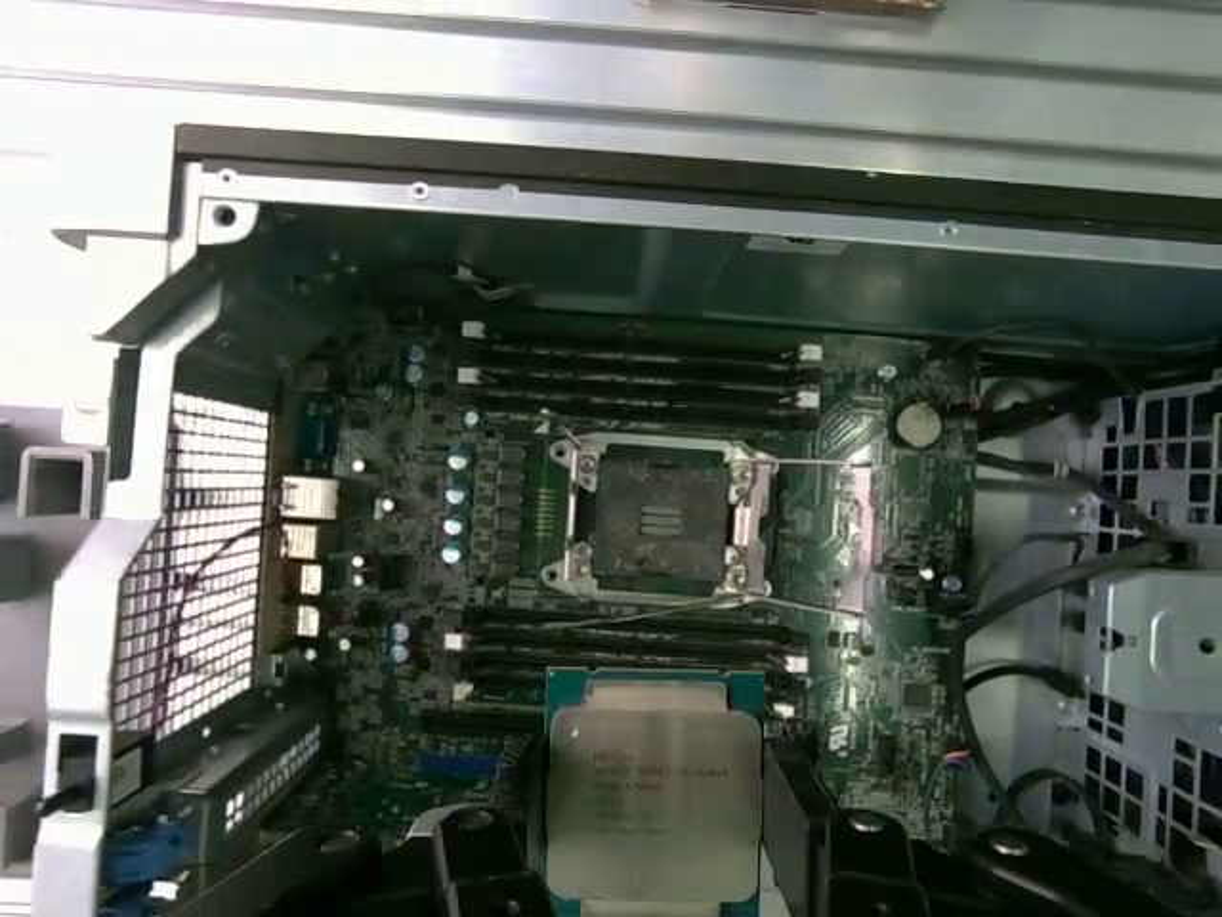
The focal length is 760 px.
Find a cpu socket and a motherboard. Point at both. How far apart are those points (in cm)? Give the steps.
Cpu socket: pixel (669, 511), depth ≈ 34.2 cm
Motherboard: pixel (579, 491), depth ≈ 34.2 cm
Offset in the image plane ≈ 4.1 cm
Depth offset = 34.2 - 34.2 = 0.0 cm
Distance = √(offset in the image plane² + depth offset²) = √(4.1² + 0.0²) = 4.1 cm
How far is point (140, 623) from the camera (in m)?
0.213
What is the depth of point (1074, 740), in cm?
35.8
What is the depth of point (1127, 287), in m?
0.256
